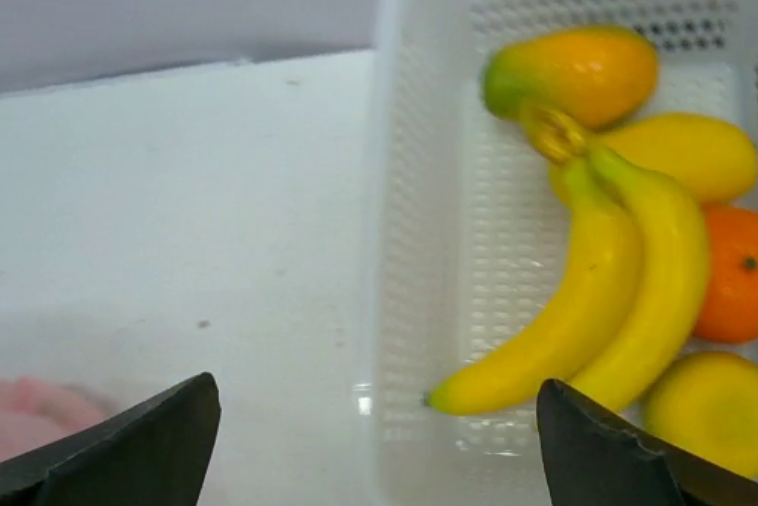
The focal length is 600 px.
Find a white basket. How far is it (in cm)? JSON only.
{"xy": [416, 240], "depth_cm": 38.0}
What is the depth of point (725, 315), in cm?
31.0
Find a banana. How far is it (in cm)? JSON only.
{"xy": [599, 301], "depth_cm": 30.0}
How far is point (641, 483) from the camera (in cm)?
8.9
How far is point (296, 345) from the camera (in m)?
0.436
